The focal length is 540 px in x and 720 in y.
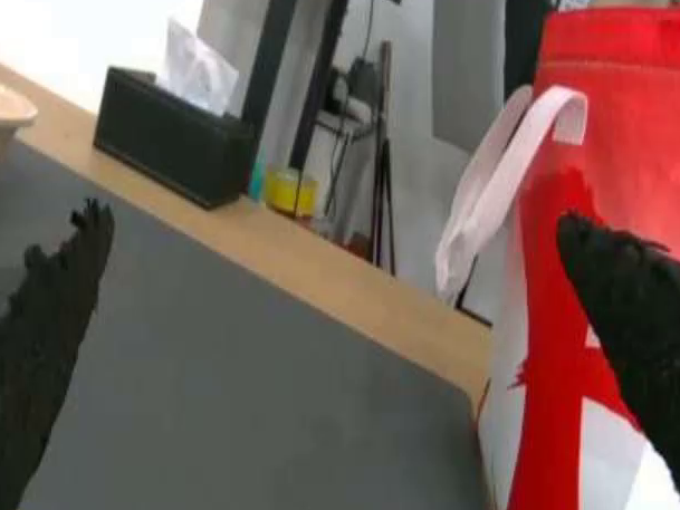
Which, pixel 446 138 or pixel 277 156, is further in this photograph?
pixel 446 138

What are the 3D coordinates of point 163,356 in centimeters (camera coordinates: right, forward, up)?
(-14.4, 42.9, -6.2)

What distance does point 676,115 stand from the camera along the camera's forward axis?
0.267m

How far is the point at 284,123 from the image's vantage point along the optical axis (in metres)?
1.375

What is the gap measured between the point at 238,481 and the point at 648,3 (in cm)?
110.3

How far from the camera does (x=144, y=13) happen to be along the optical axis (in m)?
0.904

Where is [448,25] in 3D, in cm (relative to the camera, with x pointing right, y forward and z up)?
(38.5, 196.2, 62.3)

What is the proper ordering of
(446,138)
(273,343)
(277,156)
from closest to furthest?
(273,343) < (277,156) < (446,138)

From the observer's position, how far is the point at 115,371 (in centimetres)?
39.2

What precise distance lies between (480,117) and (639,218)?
64.29 inches

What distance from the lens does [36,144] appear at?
0.686m

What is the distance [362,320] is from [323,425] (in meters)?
0.221

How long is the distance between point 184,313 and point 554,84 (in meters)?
0.340

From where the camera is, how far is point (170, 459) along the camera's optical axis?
348 mm

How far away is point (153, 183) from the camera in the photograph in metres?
0.752

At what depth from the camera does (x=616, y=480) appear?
27.9 cm

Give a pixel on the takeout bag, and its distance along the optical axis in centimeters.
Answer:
(650, 147), 27.5 centimeters

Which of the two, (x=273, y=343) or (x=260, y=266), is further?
(x=260, y=266)
